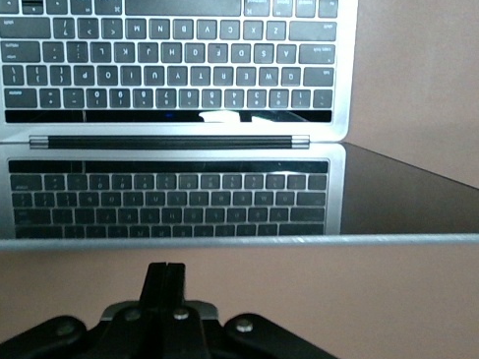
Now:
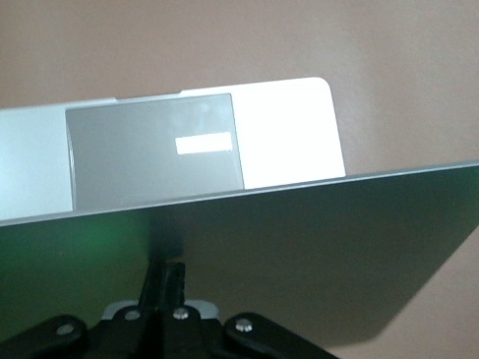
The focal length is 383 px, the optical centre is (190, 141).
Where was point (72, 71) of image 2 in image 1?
out of view
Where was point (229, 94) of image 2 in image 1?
out of view
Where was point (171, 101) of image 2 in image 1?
out of view
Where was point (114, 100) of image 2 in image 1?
out of view
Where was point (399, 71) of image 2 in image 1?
out of view
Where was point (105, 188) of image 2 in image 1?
out of view
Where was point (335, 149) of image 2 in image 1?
out of view
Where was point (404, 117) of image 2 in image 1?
out of view
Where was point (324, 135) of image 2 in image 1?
out of view
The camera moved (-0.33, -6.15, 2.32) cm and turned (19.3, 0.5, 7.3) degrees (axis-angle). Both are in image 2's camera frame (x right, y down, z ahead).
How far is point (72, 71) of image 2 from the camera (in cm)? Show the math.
In image 1: out of view, so can't triangulate
Depth by eye ≈ 31.6 cm
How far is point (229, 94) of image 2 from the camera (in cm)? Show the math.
In image 1: out of view, so can't triangulate
Depth by eye ≈ 31.7 cm
